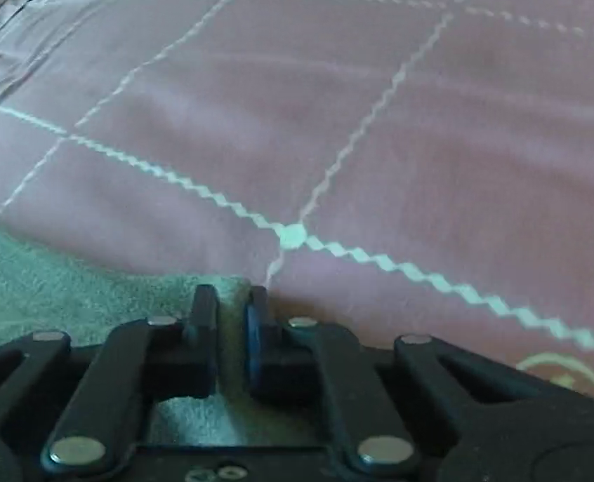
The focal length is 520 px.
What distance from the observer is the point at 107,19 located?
36.6 cm

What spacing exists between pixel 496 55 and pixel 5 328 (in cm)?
21.8

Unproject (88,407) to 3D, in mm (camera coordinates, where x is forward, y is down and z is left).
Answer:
(67, 24, 29)

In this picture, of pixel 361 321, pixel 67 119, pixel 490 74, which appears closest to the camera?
pixel 361 321

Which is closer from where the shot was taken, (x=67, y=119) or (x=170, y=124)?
(x=170, y=124)

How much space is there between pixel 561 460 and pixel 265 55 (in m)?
0.24

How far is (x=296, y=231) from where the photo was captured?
18.1cm

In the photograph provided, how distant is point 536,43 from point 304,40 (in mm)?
118

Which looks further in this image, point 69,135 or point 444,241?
point 69,135

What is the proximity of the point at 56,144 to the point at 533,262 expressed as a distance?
244 mm

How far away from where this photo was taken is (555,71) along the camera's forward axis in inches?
7.58

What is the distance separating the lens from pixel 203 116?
24.1 cm

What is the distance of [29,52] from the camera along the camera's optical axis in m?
0.39

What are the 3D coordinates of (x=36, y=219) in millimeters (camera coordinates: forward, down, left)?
(229, -8, 123)

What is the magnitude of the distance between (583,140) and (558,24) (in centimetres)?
7.4

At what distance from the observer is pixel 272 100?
233mm

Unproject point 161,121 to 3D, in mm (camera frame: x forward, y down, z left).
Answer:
(247, -59, 66)

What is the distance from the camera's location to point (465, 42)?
219 mm

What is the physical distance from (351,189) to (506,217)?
0.186 ft

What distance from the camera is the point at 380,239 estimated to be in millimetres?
172

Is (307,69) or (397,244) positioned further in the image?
(307,69)

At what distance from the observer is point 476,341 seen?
0.457 ft

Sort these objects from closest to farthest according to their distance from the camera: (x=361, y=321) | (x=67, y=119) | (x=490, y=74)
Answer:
1. (x=361, y=321)
2. (x=490, y=74)
3. (x=67, y=119)
